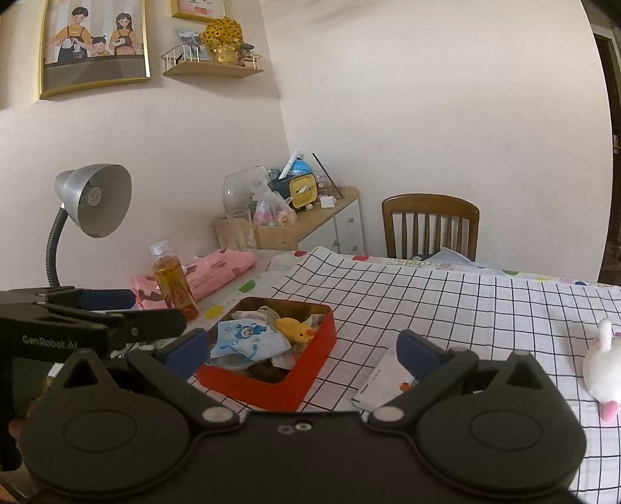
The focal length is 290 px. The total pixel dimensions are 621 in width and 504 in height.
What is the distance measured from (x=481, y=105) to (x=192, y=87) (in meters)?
1.137

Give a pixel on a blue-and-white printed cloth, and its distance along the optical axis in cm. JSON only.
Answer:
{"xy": [248, 339], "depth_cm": 39.4}

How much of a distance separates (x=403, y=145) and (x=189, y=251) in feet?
3.215

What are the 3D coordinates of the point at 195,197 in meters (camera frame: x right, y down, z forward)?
(-0.392, -0.241, 0.962)

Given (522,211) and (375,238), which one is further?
(375,238)

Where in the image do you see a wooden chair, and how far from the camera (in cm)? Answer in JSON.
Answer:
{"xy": [429, 224], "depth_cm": 119.0}

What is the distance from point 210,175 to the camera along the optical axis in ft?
3.295

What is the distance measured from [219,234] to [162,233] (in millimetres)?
226

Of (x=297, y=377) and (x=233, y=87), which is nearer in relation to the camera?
(x=297, y=377)

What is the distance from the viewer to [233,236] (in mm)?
981

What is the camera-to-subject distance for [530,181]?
0.907m

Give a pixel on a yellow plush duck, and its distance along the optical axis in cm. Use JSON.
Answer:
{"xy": [297, 330], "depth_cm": 40.2}

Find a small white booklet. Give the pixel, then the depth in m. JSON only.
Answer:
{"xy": [382, 378], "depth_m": 0.354}

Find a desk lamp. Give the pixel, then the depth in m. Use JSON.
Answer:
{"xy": [93, 197], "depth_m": 0.412}

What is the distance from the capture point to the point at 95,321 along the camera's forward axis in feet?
0.384

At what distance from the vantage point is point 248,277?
0.761 m

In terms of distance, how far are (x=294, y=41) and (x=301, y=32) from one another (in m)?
0.063

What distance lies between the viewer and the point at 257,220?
965mm

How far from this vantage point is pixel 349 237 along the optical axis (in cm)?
126.6

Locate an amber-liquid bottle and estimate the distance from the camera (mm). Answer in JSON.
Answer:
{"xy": [173, 280], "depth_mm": 567}

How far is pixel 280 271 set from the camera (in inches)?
29.75

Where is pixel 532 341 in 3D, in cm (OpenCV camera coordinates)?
(36.9, 12.5, 35.1)

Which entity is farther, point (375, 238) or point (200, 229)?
point (375, 238)
